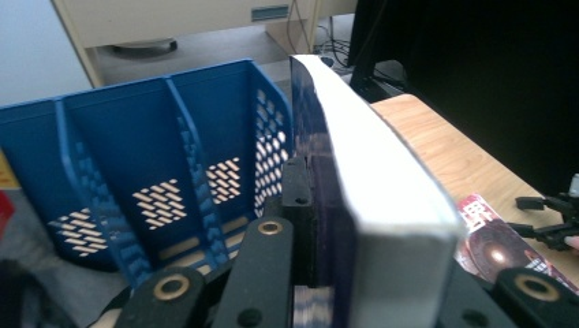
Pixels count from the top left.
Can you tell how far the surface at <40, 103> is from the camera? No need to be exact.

9 inches

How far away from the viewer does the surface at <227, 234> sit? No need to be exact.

18 inches

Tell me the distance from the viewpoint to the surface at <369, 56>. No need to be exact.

65 inches

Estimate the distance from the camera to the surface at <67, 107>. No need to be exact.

9 inches

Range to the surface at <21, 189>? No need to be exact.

10 inches

